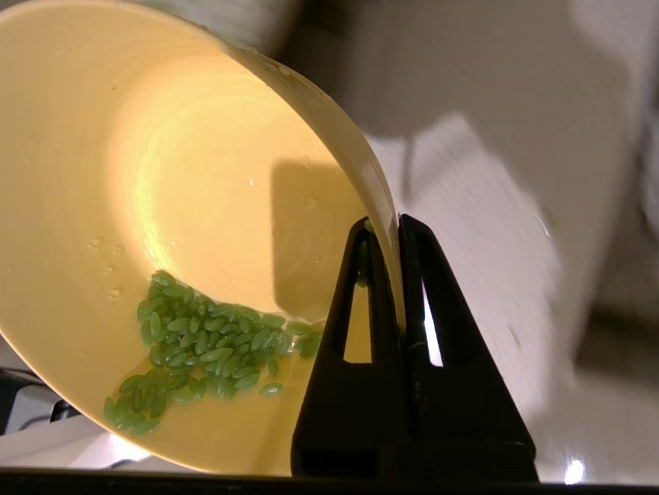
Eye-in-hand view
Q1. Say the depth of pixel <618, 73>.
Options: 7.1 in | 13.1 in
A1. 13.1 in

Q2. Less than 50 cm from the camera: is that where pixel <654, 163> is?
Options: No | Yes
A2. Yes

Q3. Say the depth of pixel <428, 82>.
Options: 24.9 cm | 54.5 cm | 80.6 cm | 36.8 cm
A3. 36.8 cm

